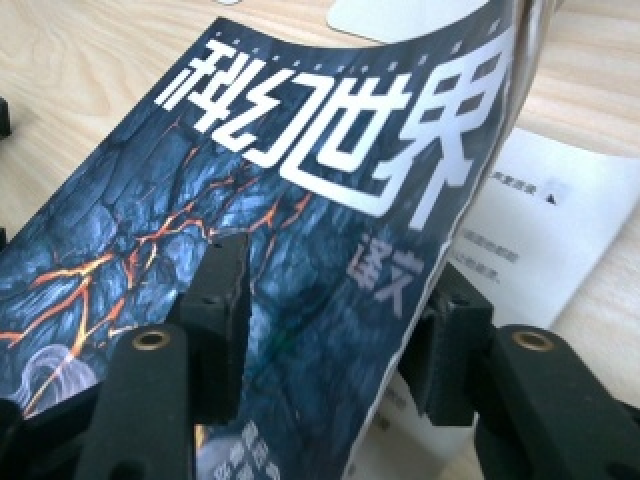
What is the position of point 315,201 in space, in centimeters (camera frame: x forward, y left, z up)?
(13.5, 0.2, 1.2)

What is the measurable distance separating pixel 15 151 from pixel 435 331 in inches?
9.77

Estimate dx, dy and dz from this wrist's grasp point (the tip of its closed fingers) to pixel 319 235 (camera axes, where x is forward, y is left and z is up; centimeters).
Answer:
(0.9, -0.1, 1.0)

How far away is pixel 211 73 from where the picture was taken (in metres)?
0.200

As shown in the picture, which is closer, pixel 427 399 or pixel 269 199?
pixel 427 399

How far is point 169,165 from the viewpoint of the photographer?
0.581 ft

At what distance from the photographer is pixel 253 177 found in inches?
6.36

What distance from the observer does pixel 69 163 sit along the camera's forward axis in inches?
8.10

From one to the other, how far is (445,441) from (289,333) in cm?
5.0

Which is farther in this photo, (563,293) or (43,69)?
(43,69)

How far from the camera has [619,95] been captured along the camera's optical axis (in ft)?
0.463

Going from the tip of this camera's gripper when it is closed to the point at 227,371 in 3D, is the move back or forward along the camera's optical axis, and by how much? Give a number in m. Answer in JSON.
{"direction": "back", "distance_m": 0.040}

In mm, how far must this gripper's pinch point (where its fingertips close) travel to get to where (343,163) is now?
45

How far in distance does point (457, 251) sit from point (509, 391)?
2.96 inches

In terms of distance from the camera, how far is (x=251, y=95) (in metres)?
0.185

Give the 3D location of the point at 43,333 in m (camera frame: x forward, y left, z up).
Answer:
(0.155, 0.105, -0.035)

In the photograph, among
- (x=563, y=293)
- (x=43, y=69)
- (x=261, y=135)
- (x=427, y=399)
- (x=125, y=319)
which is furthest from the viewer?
(x=43, y=69)

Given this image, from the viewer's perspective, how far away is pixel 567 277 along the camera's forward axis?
12.4cm

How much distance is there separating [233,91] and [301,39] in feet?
0.125

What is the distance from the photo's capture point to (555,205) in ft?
0.434

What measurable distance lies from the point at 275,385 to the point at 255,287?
0.035 meters

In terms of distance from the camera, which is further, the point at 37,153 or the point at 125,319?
the point at 37,153

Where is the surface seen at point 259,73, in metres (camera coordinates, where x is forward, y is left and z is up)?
(0.190, 0.027, 0.074)

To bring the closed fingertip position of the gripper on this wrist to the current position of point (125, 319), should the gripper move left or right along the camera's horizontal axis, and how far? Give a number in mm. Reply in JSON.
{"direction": "left", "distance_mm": 67}

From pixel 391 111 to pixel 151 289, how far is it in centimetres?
10.2

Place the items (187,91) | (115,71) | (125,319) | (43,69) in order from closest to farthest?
(125,319) < (187,91) < (115,71) < (43,69)

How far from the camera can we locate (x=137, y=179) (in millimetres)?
179
